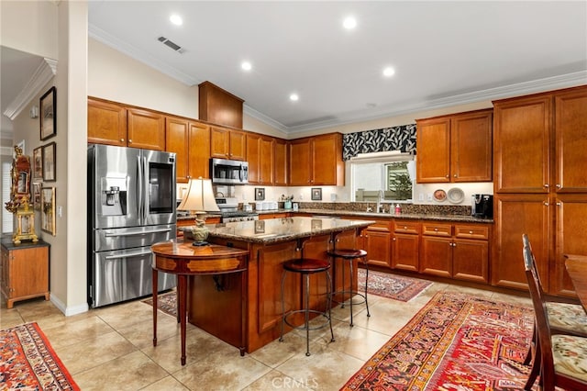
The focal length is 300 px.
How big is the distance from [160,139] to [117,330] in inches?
114

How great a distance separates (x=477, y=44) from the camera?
3506mm

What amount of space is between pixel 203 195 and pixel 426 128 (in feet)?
12.8

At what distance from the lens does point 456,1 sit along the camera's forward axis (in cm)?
296

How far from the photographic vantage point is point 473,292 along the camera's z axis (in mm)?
3988

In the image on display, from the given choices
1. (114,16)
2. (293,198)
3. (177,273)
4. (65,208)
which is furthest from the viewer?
(293,198)

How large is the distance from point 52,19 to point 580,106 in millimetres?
6159

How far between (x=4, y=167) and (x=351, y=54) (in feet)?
27.9

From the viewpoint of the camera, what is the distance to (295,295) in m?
2.86

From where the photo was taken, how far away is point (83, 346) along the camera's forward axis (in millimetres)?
2525

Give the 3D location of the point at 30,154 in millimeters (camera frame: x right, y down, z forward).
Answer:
(-4080, -634, 4633)

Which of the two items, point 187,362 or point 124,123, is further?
point 124,123

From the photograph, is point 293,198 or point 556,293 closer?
point 556,293

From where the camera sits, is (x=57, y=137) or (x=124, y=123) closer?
(x=57, y=137)

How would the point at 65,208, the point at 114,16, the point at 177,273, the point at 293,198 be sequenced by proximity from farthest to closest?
1. the point at 293,198
2. the point at 114,16
3. the point at 65,208
4. the point at 177,273

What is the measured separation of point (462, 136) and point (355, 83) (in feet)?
5.96

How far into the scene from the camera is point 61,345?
8.33 feet

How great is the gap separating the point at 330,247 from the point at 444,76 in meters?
3.01

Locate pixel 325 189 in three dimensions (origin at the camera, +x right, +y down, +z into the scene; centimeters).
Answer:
(69, -13, 652)

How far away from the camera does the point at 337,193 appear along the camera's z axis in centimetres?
637

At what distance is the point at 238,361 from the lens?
90.6 inches

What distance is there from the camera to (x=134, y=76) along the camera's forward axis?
469 cm

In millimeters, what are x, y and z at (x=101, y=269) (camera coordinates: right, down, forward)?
(-2177, 837, 3381)
